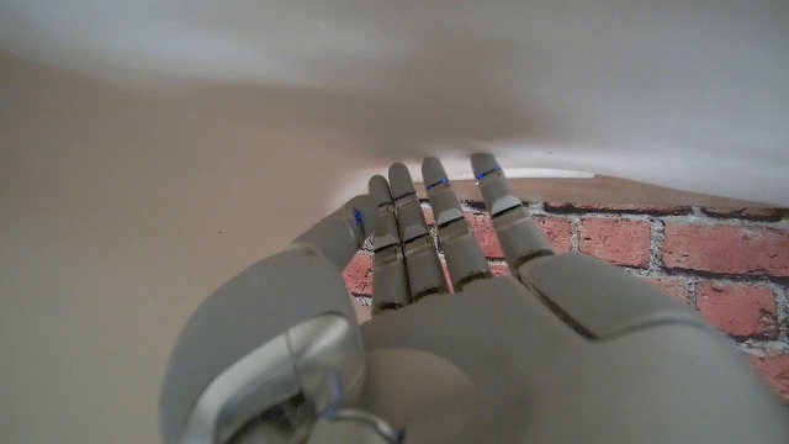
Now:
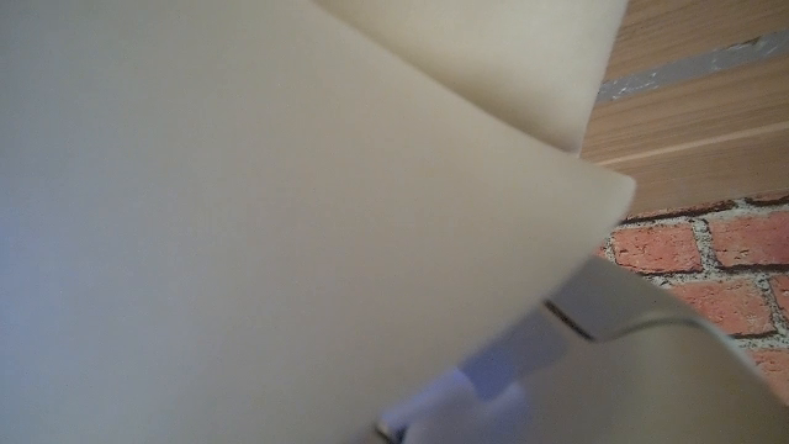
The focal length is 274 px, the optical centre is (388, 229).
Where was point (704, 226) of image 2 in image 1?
[661, 227]
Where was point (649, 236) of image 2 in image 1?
[613, 228]
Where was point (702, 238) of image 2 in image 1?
[655, 238]
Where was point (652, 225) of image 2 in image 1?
[619, 218]
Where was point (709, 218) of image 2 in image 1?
[667, 221]
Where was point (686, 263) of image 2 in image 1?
[636, 259]
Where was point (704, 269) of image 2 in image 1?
[649, 267]
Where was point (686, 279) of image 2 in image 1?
[632, 273]
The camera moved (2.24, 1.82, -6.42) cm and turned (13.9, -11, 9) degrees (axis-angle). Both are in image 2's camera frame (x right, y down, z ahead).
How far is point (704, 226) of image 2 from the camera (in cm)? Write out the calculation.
Match in image 1: (661, 227)
Lens distortion: small
With the camera's turn undone = (661, 227) rotated by (-13.9, 11, -9) degrees = (797, 243)
Parallax in x = 797 − 704 = 93 px
Pixels from centre = 797 − 388 = 409 px
Depth = (focal length × move right − pixels from centre × move ahead) / parallax = (274 × 2.24 − 409 × (-6.42)) / 93 = (613.76 − (-2625.78)) / 93 = 3239.54 / 93 = 34.8 cm
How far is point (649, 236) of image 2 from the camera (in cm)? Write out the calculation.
Match in image 1: (613, 228)
Lens distortion: small
With the camera's turn undone = (613, 228) rotated by (-13.9, 11, -9) degrees = (725, 254)
Parallax in x = 725 − 649 = 76 px
Pixels from centre = 725 − 388 = 337 px
Depth = (focal length × move right − pixels from centre × move ahead) / parallax = (274 × 2.24 − 337 × (-6.42)) / 76 = (613.76 − (-2163.54)) / 76 = 2777.3 / 76 = 36.5 cm
